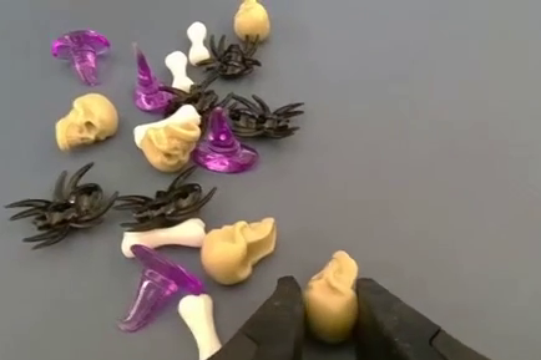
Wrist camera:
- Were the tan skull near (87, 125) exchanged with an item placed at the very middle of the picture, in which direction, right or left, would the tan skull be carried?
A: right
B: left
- A
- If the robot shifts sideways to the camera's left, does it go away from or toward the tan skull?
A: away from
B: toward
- B
